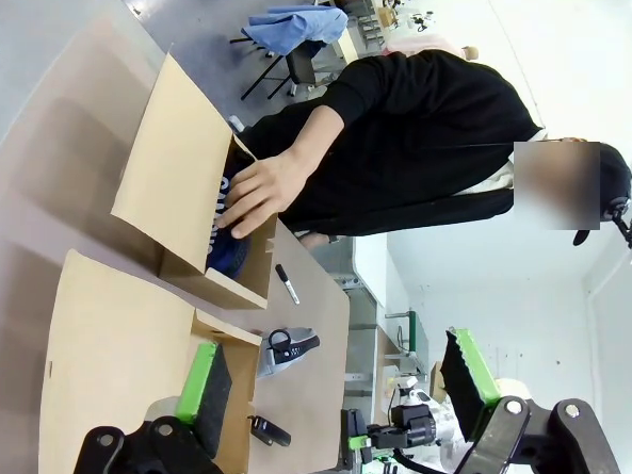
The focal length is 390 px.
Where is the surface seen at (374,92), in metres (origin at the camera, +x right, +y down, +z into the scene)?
(0.110, -0.273, 0.688)

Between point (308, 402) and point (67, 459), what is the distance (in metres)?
0.783

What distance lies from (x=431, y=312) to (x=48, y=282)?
373.1cm

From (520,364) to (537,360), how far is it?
172 millimetres

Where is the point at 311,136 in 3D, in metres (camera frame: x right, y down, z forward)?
(-0.007, -0.162, 0.614)

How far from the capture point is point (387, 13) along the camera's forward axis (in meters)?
3.149

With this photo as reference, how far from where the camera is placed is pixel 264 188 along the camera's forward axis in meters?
0.558

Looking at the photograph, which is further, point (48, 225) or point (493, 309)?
point (493, 309)

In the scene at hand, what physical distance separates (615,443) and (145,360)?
3.558m

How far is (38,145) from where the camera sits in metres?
0.356

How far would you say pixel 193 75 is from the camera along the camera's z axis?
205.9 centimetres

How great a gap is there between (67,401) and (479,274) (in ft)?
12.303

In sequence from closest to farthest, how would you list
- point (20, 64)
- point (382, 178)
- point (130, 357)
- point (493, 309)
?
point (130, 357), point (382, 178), point (20, 64), point (493, 309)

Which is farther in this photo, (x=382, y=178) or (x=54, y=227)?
(x=382, y=178)

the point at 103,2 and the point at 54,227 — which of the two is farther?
the point at 103,2

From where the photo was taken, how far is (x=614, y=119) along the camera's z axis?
247.9 centimetres

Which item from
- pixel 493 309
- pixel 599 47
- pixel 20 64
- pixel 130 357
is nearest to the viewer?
pixel 130 357

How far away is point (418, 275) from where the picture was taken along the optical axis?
12.401ft

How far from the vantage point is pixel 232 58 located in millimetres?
2434

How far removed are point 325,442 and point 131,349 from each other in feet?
2.865

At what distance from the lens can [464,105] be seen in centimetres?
73.3

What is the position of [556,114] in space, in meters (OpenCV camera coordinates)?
(2.064, -1.066, 2.760)

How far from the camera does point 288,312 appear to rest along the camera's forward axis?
0.911 m
